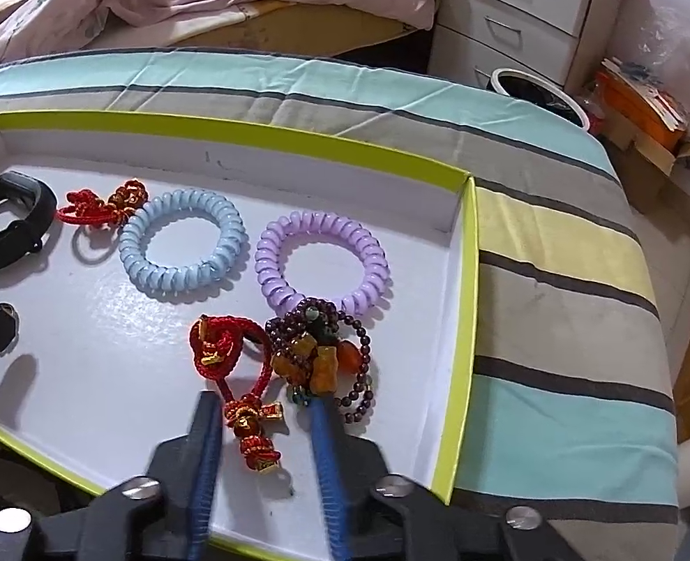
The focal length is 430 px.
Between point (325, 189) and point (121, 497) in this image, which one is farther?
point (325, 189)

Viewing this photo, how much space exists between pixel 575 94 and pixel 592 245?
1.026m

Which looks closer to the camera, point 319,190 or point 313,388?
point 313,388

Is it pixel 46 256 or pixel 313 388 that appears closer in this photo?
pixel 313 388

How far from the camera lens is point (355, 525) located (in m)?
0.073

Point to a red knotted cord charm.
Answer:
[246,396]

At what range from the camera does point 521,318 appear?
0.170m

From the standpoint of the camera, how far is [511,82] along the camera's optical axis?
2.893ft

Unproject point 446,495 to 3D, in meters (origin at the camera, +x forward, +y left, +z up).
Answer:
(0.095, -0.027, -0.052)

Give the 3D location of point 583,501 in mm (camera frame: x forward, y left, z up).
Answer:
(124, -92, -77)

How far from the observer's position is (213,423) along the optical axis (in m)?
0.100

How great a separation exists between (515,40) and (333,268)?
1.027 metres

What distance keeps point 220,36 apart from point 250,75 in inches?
21.53

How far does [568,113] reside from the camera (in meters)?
0.856

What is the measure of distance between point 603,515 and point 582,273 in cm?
11.2

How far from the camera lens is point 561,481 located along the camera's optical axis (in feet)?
0.424

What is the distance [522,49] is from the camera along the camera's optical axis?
0.890m

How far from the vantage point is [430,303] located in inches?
6.64
